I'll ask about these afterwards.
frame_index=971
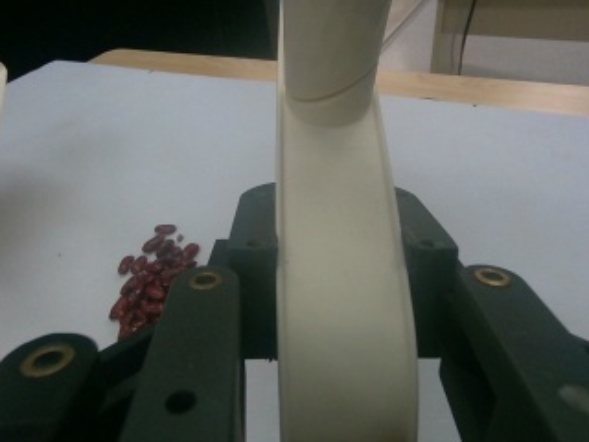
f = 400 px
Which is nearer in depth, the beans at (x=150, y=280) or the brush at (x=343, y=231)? the brush
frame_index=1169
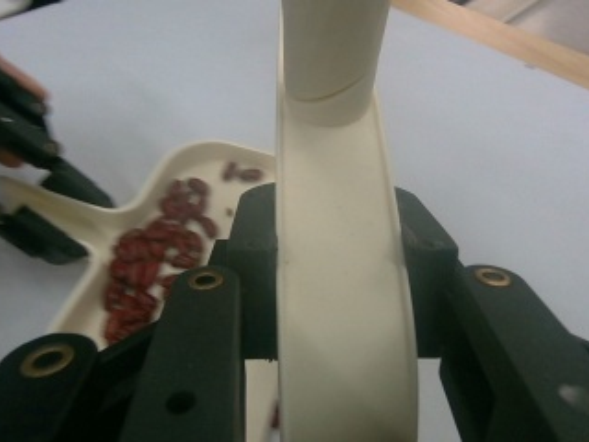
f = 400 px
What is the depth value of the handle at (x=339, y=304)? 7.5 cm
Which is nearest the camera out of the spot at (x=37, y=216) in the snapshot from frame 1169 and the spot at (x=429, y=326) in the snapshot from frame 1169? the spot at (x=429, y=326) in the snapshot from frame 1169
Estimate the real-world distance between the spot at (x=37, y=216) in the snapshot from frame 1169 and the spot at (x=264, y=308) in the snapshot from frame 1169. 16.7 cm
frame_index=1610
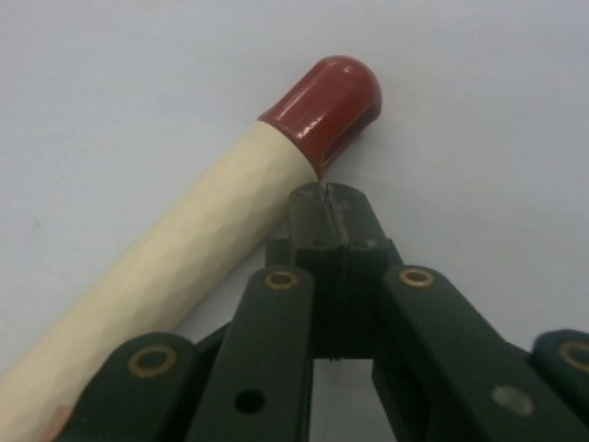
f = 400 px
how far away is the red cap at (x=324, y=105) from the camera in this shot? 11.0 cm
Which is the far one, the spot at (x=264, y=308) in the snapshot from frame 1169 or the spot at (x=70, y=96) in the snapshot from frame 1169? the spot at (x=70, y=96) in the snapshot from frame 1169
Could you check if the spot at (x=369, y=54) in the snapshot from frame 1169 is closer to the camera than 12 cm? yes
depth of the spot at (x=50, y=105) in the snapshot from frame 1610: 13.6 cm
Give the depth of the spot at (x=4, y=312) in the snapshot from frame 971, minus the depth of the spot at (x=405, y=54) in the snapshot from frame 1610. 12.3 cm
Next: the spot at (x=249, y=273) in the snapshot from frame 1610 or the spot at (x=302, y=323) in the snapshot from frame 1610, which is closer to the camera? the spot at (x=302, y=323) in the snapshot from frame 1610
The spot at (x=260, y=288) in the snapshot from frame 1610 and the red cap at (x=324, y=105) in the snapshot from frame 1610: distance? 6.1 cm
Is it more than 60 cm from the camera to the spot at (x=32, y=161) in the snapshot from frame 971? no
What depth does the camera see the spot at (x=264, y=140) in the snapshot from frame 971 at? 36.4 cm
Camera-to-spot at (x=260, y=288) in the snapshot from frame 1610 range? 7.0 cm
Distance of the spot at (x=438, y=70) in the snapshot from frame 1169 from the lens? 35.1 cm
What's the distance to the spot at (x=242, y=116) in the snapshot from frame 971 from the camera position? 40.4 cm
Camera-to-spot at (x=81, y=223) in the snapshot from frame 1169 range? 22.8 cm
